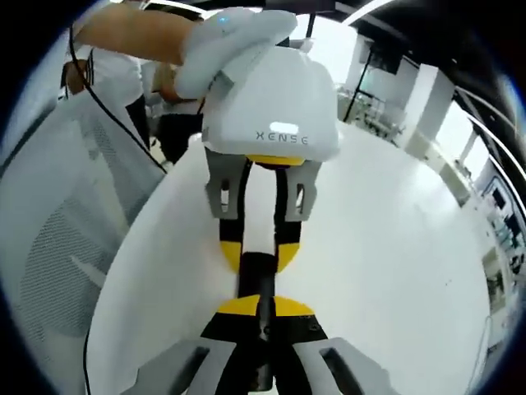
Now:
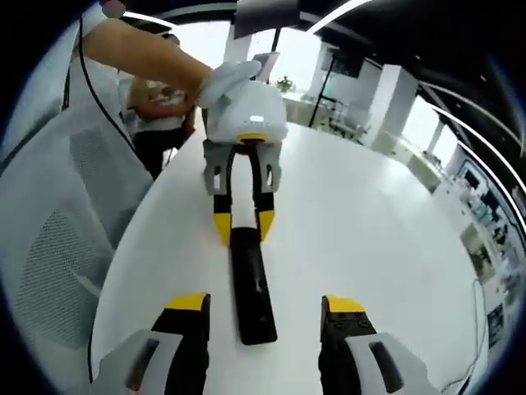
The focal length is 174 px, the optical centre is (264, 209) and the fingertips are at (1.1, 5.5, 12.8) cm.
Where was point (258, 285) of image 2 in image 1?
[263, 332]
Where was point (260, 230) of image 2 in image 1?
[277, 259]
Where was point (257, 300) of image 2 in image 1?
[259, 344]
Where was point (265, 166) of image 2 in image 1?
[295, 185]
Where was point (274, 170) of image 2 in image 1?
[307, 191]
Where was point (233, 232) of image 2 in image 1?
[243, 259]
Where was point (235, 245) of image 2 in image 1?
[244, 273]
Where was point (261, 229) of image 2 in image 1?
[279, 259]
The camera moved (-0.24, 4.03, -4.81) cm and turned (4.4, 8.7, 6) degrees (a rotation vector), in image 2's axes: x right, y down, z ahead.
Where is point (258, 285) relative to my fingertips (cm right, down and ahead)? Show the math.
Same point in image 1: (263, 332)
Lens distortion: too large to triangulate
Estimated depth ≈ 17.8 cm
Right of the camera ≈ -0.6 cm
Down from the camera ≈ 8.3 cm
Offset = (right, down, depth) - fingertips = (-0.6, 8.3, 17.8) - (1.1, 5.5, 12.8) = (-1.7, 2.8, 5.0) cm
Would closing now pinch that exact spot? no
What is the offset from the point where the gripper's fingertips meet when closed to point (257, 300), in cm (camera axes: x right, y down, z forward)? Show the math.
Same point in image 1: (259, 344)
Lens distortion: too large to triangulate
Estimated depth ≈ 16.5 cm
Right of the camera ≈ -0.7 cm
Down from the camera ≈ 9.5 cm
Offset = (right, down, depth) - fingertips = (-0.7, 9.5, 16.5) - (1.1, 5.5, 12.8) = (-1.8, 4.0, 3.7) cm
Would closing now pinch that exact spot? no
